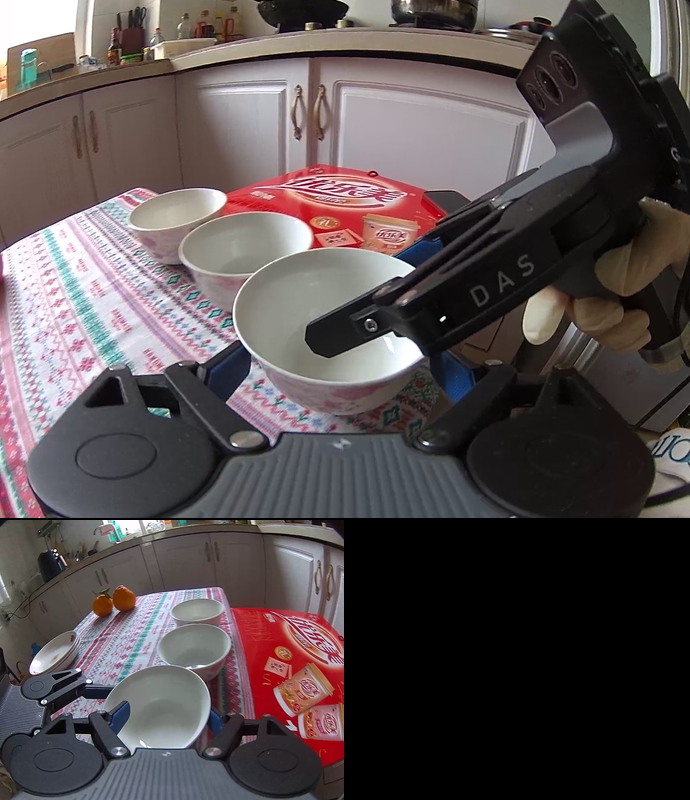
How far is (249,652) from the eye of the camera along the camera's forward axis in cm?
27.9

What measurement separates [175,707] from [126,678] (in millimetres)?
62

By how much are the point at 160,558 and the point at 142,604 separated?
25.16 inches

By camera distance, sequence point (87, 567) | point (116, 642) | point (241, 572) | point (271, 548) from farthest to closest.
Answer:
point (87, 567)
point (241, 572)
point (271, 548)
point (116, 642)

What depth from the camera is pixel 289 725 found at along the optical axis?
16.8 cm

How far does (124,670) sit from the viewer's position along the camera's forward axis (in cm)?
30.5

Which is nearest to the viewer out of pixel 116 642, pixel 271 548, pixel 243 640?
pixel 243 640

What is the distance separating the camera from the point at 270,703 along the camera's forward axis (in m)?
0.201

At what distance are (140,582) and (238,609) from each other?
0.905 m

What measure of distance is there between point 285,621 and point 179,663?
30.9cm

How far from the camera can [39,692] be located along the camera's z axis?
0.134 metres

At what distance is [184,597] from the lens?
1.670 feet

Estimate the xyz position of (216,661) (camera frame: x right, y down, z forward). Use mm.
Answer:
(62, -8, 193)

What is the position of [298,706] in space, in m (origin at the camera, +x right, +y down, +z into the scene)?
(0.205, 0.060, 0.181)

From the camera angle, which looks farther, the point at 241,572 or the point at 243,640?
the point at 241,572

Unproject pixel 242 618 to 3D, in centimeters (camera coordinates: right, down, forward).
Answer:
(19.4, -12.4, 36.1)

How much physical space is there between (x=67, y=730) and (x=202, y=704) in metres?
0.111

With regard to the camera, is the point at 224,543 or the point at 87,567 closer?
the point at 224,543

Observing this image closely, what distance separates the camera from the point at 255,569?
83.1 centimetres

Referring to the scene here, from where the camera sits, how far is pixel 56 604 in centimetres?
123.1

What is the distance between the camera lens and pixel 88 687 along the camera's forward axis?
17.0cm

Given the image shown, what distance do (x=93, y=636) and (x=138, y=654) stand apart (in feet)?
0.717

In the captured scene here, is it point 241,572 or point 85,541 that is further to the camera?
point 85,541
